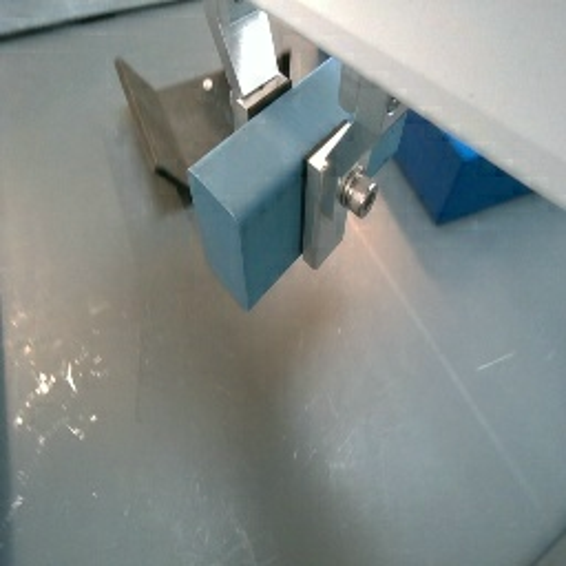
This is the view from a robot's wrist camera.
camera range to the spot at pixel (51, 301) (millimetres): 226
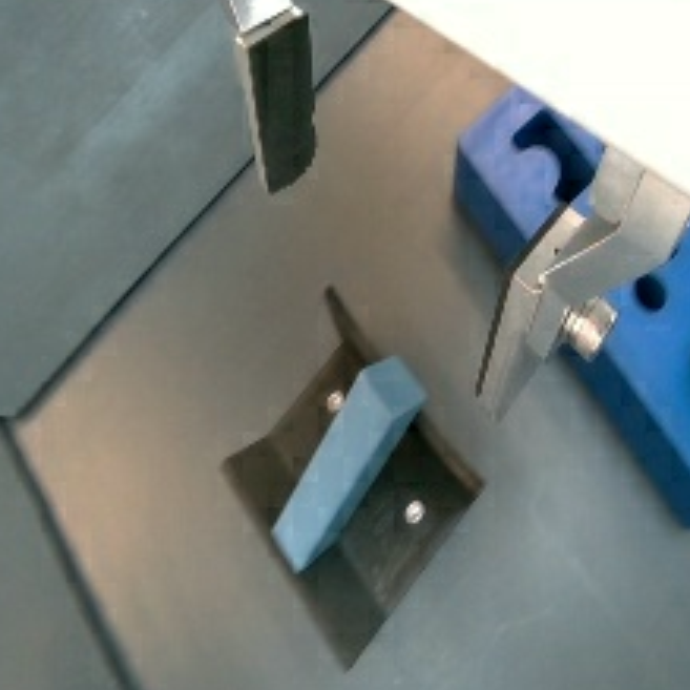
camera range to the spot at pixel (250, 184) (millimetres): 399
